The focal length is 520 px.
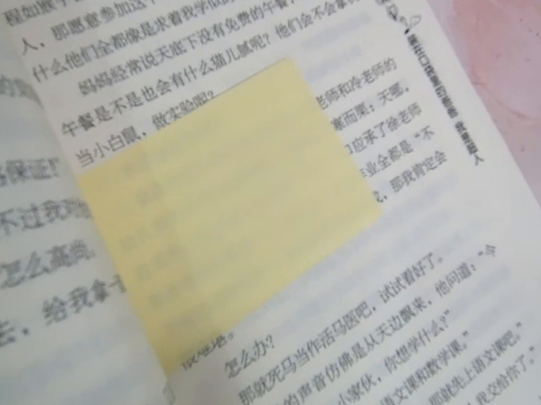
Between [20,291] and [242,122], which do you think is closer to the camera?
[20,291]

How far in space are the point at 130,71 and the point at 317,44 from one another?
0.057 metres

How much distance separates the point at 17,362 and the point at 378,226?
9.9cm

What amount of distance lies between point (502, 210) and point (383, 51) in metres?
0.063

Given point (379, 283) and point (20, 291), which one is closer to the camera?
point (20, 291)

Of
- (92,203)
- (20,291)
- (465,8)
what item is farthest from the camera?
(465,8)

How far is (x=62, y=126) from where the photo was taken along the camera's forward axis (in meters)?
0.133

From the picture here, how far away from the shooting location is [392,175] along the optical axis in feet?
0.516

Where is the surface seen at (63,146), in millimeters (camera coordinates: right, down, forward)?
(-52, -14, 132)

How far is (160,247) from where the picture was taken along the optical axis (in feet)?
0.441

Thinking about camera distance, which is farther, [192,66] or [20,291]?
[192,66]

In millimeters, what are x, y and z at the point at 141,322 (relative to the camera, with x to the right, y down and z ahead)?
(-31, 27, 127)

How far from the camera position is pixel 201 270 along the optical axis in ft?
0.447

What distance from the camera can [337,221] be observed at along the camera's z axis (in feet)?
0.489

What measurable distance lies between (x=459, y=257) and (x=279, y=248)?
0.059 m

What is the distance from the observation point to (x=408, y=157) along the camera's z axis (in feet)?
0.525

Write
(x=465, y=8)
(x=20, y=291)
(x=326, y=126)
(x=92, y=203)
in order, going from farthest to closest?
(x=465, y=8), (x=326, y=126), (x=92, y=203), (x=20, y=291)

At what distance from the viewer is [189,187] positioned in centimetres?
13.9

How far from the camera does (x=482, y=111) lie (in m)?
0.172

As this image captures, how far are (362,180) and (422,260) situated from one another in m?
0.030

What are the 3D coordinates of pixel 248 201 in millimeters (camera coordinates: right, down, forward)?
(-6, -1, 142)

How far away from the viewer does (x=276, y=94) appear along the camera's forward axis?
0.495 ft
